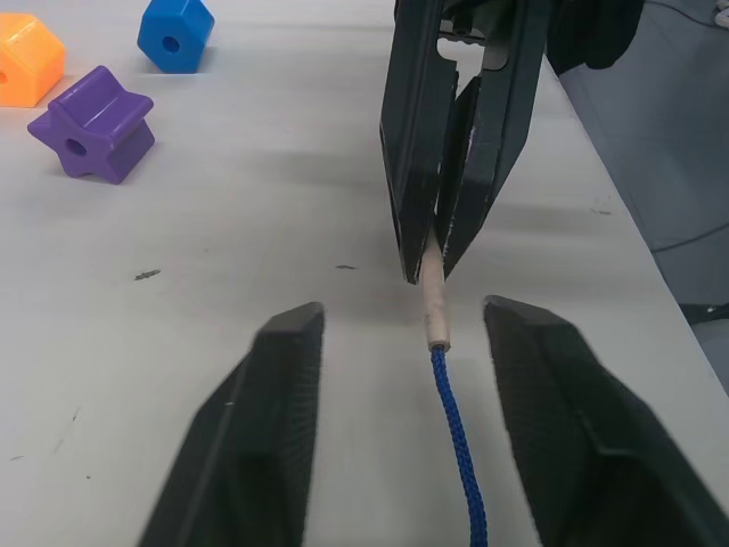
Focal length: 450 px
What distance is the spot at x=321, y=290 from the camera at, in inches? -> 5.4 in.
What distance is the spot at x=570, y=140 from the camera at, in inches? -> 7.6 in.
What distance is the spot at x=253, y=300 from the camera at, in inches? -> 5.3 in.
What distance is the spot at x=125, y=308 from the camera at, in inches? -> 5.2 in.
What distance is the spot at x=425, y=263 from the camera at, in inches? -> 4.1 in.
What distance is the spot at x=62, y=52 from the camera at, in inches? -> 8.1 in.
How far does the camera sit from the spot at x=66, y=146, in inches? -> 6.2 in.
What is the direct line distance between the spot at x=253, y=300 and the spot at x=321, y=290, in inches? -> 0.8 in.
